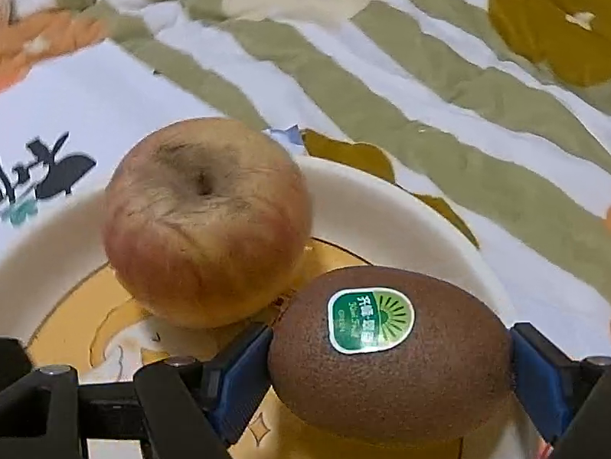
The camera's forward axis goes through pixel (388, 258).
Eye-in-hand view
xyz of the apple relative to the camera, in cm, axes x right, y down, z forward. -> [-5.2, 0.3, 16.3]
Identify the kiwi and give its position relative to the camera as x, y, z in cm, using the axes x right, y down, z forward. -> [0.8, 3.7, 11.8]
